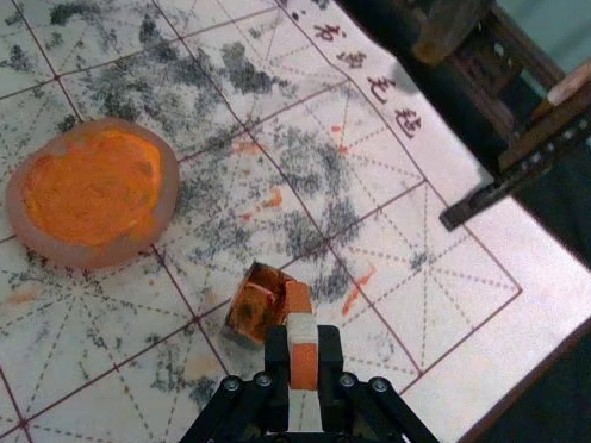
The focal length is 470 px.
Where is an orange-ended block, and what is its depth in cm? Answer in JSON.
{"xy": [304, 356], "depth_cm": 15.2}
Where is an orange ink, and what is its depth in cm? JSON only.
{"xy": [89, 195], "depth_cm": 28.5}
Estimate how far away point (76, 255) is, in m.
0.266
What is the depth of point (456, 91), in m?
0.399
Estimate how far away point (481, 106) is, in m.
0.326
